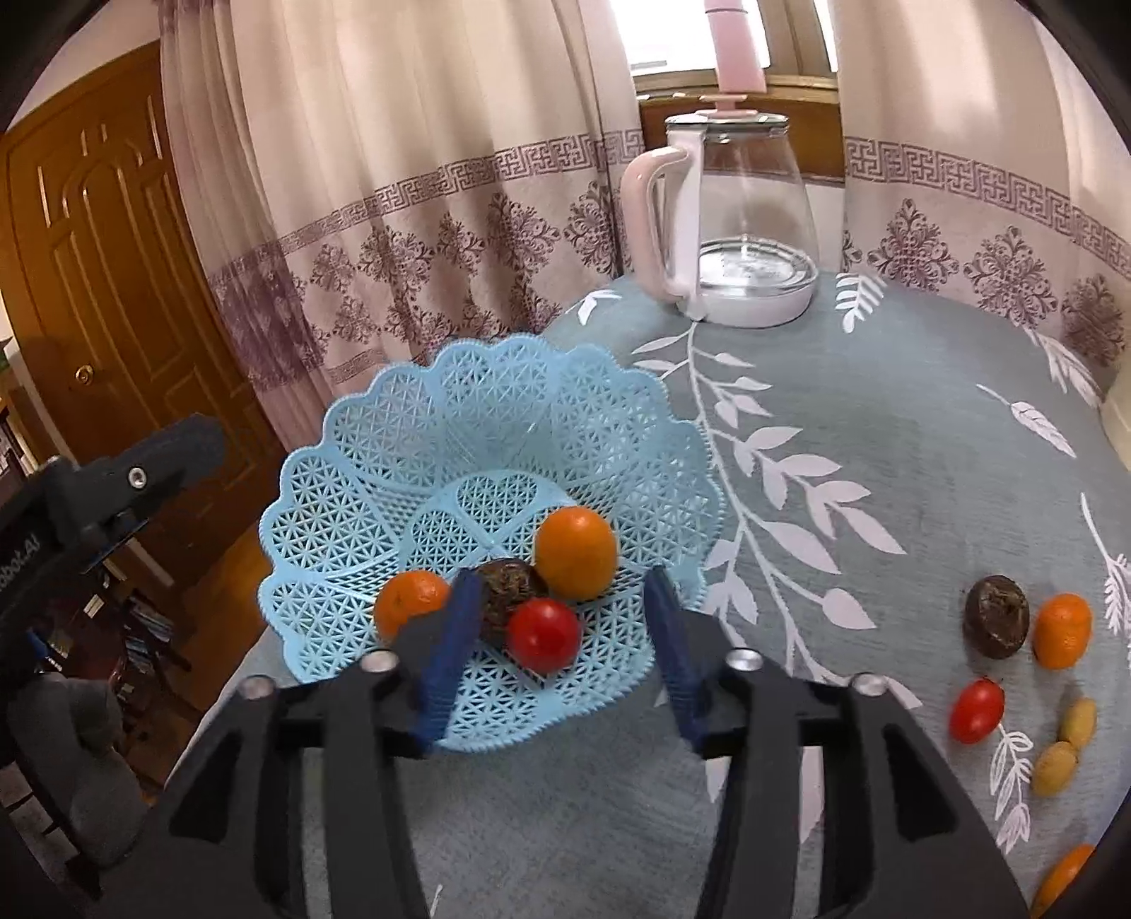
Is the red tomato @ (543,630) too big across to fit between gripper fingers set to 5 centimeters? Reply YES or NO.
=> NO
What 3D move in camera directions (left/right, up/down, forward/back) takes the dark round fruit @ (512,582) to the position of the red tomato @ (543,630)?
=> right 1.4 centimeters / down 1.1 centimeters / back 2.9 centimeters
